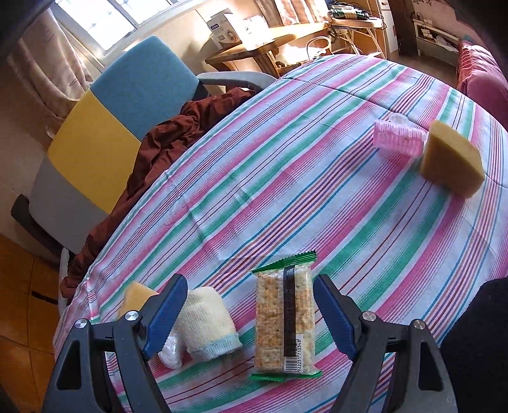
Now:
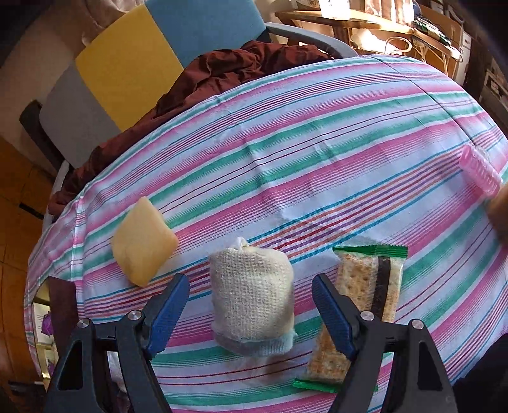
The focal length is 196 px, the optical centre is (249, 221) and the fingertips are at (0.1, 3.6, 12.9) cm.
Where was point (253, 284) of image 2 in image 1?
[191, 311]
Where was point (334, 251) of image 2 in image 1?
[254, 274]
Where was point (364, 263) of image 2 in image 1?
[271, 276]
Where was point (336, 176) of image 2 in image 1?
[252, 214]
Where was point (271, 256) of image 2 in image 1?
[199, 291]
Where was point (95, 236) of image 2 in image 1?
[106, 306]
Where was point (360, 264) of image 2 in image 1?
[268, 278]
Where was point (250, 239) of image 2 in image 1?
[202, 281]
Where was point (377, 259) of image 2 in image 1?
[283, 270]
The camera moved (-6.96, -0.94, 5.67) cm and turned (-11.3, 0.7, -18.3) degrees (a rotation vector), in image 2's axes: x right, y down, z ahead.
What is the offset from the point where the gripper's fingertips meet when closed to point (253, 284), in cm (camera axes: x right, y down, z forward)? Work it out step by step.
Same point in image 1: (191, 311)
Lens distortion: too large to triangulate
Estimated depth ≈ 10.8 cm
Right of the camera = (x − centre x) × depth / focal length = (253 − 249) × 10.8 / 196 = 0.2 cm
Down from the camera = (y − centre y) × depth / focal length = (284 − 221) × 10.8 / 196 = 3.5 cm
Offset = (right, down, depth) − fingertips = (0.2, 3.5, 10.8) − (0.1, 3.6, 12.9) = (0.1, -0.1, -2.1) cm
Is that point where the fingertips would close? yes
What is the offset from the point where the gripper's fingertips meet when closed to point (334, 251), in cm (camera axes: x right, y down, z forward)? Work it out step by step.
Same point in image 1: (254, 274)
Lens distortion: small
Corrected for the turn = (254, 274) rotated by (11.3, -0.7, 18.3) degrees = (241, 233)
Shift in x = 241 − 334 = -93 px
Pixels from centre = 241 − 249 = -8 px
Depth = (focal length × move right − pixels from centre × move ahead) / shift = (196 × (-6.96) − (-8) × 5.67) / (-93) = (-1364.16 − (-45.36)) / (-93) = -1318.8 / (-93) = 14.2 cm
Right of the camera ≈ 6.6 cm
Down from the camera ≈ 2.3 cm
Offset = (right, down, depth) − fingertips = (6.6, 2.3, 14.2) − (0.1, 3.6, 12.9) = (6.5, -1.3, 1.3) cm
Is that point where the fingertips would close? no
